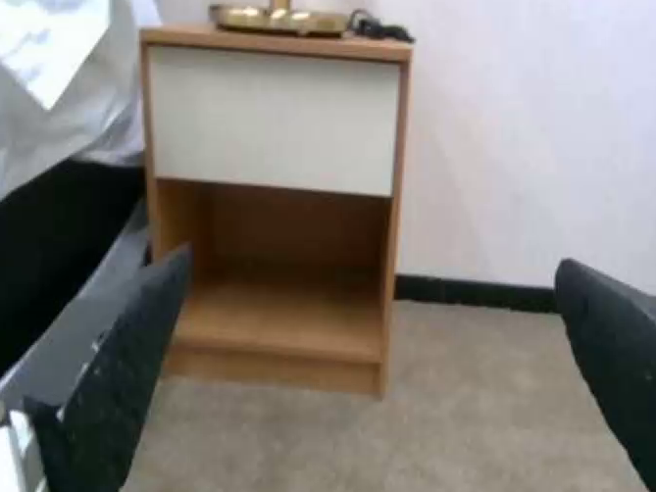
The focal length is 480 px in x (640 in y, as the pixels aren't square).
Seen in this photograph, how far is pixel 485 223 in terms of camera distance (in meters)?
1.065

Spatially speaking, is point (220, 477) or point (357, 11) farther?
point (357, 11)

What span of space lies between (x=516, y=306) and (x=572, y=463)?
1.333ft

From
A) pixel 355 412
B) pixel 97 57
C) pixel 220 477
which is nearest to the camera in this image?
pixel 97 57

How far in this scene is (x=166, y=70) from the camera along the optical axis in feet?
2.278

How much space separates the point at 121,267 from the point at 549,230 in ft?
2.867

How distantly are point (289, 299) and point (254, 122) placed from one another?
31.9 cm

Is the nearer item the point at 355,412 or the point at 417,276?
the point at 355,412

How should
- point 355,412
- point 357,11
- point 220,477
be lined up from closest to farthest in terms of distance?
point 220,477
point 355,412
point 357,11

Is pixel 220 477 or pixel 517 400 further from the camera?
pixel 517 400

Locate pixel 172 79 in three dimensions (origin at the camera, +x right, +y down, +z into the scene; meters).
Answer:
(-0.223, -0.178, 0.697)

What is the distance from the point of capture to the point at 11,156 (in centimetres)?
46.7

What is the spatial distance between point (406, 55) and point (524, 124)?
0.454m

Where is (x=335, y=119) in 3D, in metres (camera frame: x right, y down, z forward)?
(0.012, -0.137, 0.698)

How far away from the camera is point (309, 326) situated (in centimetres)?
86.5

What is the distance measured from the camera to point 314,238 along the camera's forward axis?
1078 mm

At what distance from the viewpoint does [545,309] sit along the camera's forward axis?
109.8cm

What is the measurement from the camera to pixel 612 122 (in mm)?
996

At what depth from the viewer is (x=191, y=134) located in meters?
0.715

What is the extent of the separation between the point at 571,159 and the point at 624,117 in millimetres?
119

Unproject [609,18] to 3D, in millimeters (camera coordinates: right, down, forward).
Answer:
(561, -340, 953)

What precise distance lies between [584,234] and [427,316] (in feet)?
1.240

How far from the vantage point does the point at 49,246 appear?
0.567m
